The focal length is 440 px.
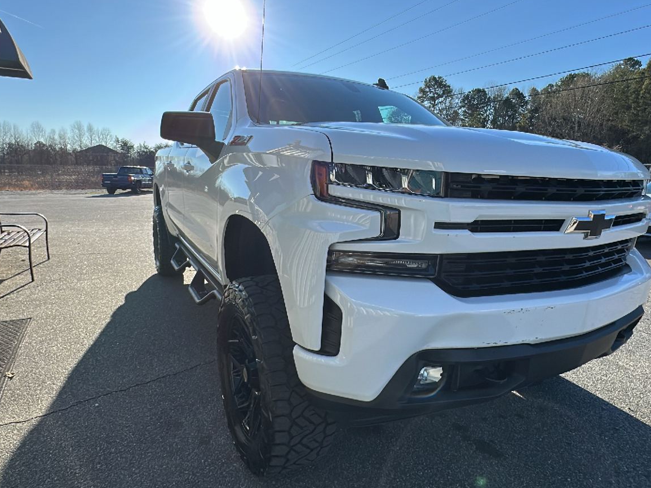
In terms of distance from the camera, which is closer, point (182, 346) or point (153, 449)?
point (153, 449)

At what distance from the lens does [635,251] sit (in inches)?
86.7

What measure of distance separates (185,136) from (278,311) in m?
1.30

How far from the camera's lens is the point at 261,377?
5.40 ft

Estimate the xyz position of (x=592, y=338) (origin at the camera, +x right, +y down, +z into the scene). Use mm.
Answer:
(1022, 361, 1610)

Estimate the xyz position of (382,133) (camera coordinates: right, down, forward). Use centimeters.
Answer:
(21, -40, 158)

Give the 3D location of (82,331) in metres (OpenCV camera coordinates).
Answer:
(-1.91, 0.69, 3.58)

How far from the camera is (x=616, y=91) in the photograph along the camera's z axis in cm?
3559

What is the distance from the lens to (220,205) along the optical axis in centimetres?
235

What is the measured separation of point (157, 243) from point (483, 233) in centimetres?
448

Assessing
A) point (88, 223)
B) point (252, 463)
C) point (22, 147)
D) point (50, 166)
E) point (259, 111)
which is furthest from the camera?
point (22, 147)

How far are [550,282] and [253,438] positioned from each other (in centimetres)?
135

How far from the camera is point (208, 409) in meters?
2.41

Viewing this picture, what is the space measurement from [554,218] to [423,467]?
1220 mm

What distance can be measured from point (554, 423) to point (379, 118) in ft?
6.67

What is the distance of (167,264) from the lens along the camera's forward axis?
5136 mm

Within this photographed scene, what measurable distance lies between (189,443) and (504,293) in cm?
161

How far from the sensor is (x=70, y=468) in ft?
6.40

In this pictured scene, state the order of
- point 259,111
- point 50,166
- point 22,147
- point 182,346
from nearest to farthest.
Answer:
point 259,111
point 182,346
point 50,166
point 22,147

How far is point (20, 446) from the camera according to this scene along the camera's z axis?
2109 millimetres

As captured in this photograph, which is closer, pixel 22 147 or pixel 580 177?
pixel 580 177

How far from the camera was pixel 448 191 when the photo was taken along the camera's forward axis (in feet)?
4.56

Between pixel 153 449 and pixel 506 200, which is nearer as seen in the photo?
pixel 506 200
